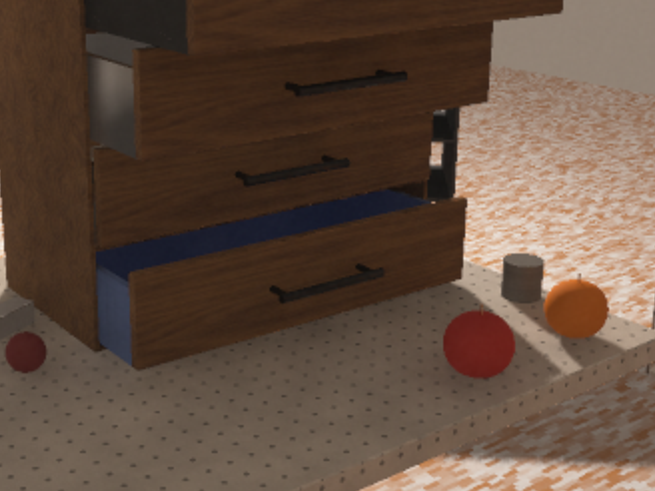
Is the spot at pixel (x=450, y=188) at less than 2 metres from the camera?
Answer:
No
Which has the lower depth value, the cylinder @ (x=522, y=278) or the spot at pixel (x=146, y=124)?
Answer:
The spot at pixel (x=146, y=124)
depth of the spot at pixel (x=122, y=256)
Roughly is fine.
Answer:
Approximately 1.4 metres
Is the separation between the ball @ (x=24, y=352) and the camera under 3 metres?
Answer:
Yes
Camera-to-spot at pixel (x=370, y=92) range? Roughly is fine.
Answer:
Approximately 1.2 metres
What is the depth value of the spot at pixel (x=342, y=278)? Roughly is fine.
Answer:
Approximately 1.3 metres
